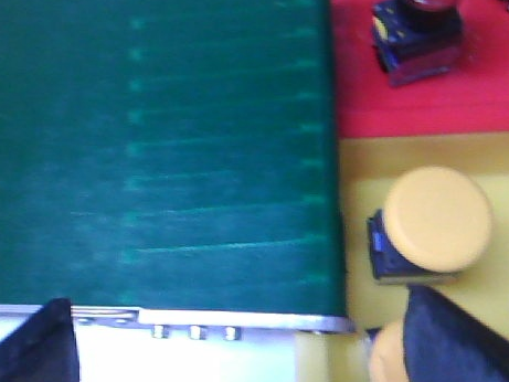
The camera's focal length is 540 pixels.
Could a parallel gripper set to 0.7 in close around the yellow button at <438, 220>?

no

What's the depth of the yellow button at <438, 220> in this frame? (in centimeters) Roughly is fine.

20

